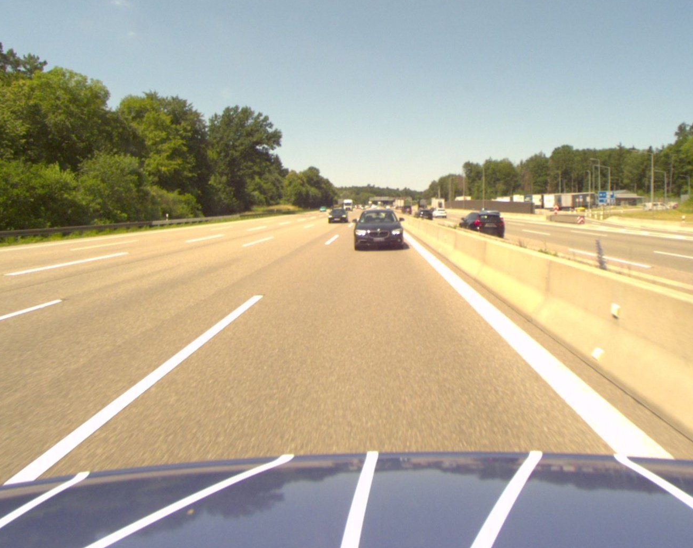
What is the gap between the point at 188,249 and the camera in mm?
20733

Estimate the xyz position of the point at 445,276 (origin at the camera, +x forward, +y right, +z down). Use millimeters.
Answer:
(10927, 2270, 10)

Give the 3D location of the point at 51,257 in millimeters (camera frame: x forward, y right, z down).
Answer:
(19415, -11332, -762)

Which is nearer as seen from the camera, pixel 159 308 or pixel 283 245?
pixel 159 308

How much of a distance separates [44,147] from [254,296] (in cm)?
5282

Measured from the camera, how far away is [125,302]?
951 centimetres

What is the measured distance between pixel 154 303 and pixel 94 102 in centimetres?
6564

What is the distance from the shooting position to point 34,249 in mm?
24254

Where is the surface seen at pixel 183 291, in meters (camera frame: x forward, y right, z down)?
(10.39, -3.37, 0.30)

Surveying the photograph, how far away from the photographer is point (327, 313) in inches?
306

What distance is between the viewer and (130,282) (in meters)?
12.0

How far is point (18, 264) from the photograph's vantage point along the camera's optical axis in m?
16.9

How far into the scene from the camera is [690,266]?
14.5 meters

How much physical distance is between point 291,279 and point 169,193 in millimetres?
55297

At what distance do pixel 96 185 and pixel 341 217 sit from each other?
75.7 ft

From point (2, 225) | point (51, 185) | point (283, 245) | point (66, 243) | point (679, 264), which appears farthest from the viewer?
point (51, 185)

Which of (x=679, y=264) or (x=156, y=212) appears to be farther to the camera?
(x=156, y=212)

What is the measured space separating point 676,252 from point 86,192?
44.4 m

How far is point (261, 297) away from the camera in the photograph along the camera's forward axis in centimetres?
930

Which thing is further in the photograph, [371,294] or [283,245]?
[283,245]

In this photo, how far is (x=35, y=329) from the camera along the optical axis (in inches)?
296

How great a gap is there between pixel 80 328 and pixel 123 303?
70.9 inches

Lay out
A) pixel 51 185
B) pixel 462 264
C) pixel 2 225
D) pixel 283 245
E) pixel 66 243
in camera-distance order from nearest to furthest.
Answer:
pixel 462 264 < pixel 283 245 < pixel 66 243 < pixel 2 225 < pixel 51 185
